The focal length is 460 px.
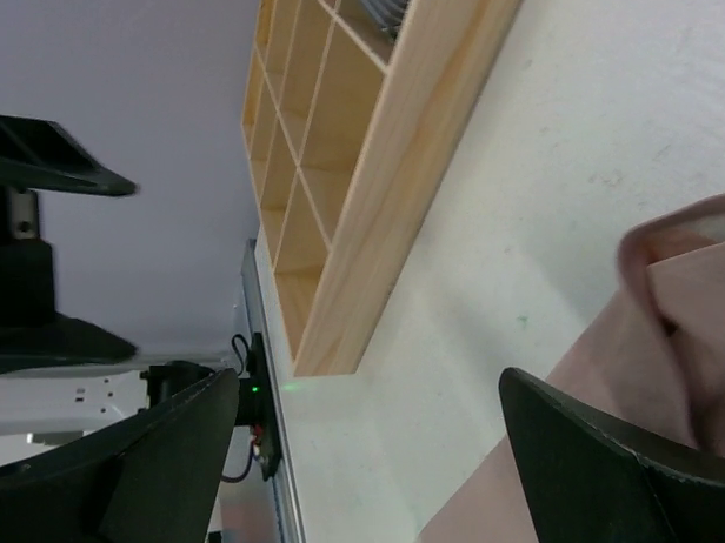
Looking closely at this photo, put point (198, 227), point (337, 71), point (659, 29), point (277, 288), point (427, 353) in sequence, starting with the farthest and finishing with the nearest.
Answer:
point (198, 227)
point (277, 288)
point (337, 71)
point (427, 353)
point (659, 29)

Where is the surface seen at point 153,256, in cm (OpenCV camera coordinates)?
(-35.4, -2.5, 79.1)

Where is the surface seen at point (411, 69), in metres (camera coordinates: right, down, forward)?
(0.023, -0.094, 0.216)

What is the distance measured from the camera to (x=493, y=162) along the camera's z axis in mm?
220

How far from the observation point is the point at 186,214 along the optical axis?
0.753m

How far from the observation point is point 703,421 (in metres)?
0.122

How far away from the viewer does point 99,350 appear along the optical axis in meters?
0.222

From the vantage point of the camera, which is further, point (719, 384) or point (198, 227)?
point (198, 227)

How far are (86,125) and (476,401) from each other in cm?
63.8

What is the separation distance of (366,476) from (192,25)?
56.1 centimetres

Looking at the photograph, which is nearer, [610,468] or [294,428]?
[610,468]

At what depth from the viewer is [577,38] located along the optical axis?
0.177 metres

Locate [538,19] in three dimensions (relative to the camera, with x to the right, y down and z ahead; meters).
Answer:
(0.076, -0.109, 0.197)

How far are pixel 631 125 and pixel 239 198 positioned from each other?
2.213 ft

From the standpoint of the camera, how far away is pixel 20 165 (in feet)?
0.626

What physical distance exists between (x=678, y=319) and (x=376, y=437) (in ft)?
0.771

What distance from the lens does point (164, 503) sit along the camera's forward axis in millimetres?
91

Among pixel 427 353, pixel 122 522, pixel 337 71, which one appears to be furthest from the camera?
pixel 337 71

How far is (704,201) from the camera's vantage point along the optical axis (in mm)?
125

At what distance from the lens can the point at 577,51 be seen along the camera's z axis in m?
0.177

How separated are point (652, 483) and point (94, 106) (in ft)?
2.350

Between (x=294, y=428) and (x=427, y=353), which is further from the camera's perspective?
(x=294, y=428)

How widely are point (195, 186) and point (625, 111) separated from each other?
67.2 cm
